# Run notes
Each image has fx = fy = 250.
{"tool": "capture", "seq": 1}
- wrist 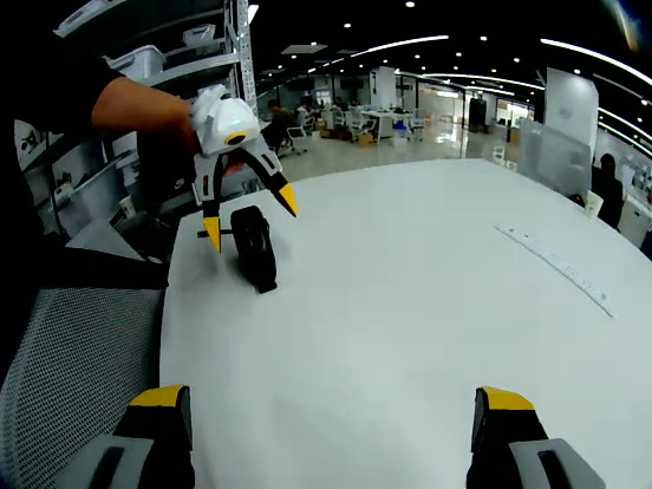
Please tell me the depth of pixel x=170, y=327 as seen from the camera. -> About 26 cm.
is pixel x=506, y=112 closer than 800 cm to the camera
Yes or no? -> Yes.
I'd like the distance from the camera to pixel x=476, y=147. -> About 384 cm.
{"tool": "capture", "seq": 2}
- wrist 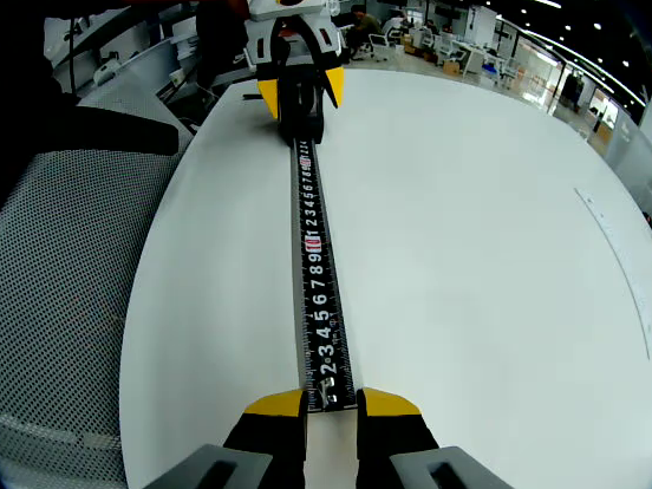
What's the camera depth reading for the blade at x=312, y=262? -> About 16 cm.
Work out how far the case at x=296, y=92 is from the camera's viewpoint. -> About 23 cm.
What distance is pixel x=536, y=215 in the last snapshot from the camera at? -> About 19 cm.
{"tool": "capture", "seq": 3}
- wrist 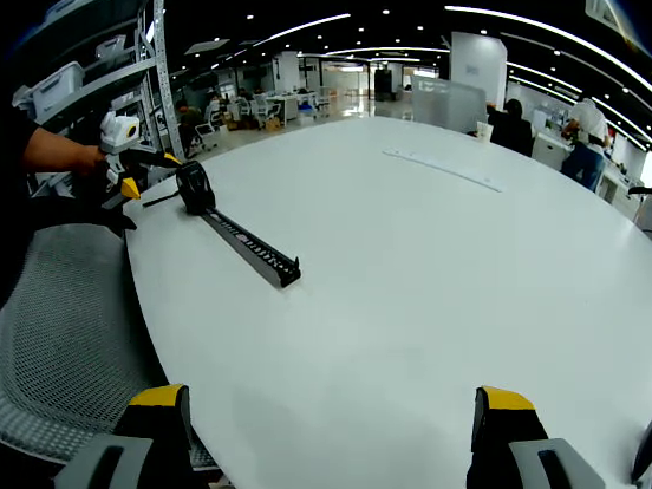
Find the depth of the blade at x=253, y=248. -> About 28 cm.
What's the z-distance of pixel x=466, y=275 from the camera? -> About 23 cm.
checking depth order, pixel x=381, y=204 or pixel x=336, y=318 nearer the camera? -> Pixel x=336, y=318.
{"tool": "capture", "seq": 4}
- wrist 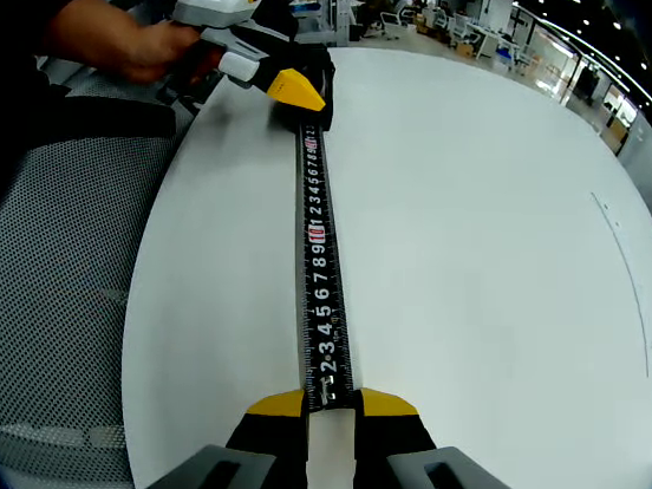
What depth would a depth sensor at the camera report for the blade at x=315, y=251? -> About 15 cm.
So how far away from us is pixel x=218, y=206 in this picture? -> About 19 cm.
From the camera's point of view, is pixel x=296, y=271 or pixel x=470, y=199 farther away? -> Pixel x=470, y=199.
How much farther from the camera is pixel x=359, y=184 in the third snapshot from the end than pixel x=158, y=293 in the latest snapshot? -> 6 cm.
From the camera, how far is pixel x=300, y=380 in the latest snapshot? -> About 12 cm.
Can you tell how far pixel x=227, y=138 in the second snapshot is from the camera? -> About 28 cm.
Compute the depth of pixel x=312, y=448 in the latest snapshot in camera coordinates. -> About 10 cm.
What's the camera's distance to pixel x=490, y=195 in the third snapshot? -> About 37 cm.
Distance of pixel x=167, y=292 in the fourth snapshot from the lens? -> About 15 cm.
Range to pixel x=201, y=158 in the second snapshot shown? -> About 26 cm.
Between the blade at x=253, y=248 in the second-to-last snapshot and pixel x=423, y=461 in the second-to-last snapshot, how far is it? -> About 26 cm.
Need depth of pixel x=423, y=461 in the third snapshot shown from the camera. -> About 11 cm.
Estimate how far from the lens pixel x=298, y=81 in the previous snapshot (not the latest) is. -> About 506 cm.
